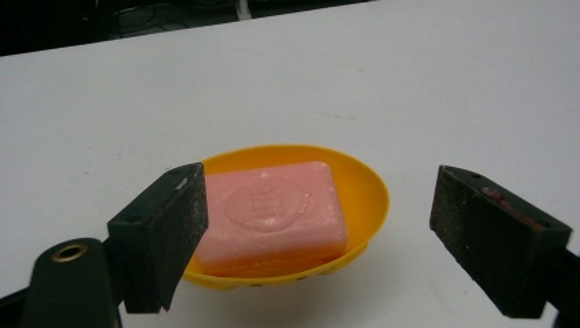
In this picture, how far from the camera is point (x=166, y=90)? about 0.279m
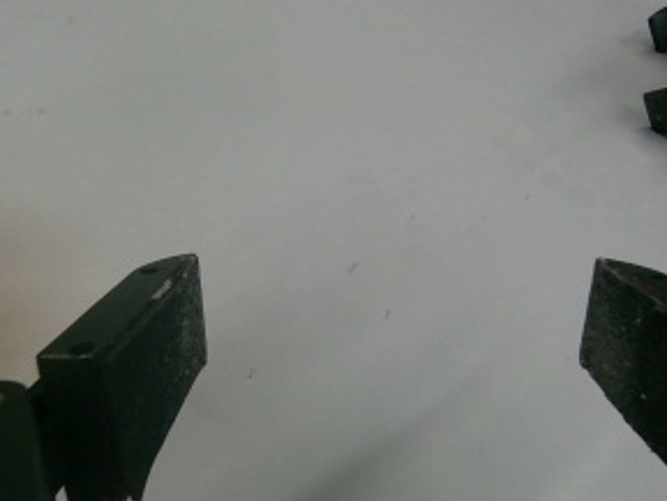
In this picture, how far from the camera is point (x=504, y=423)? about 0.159m
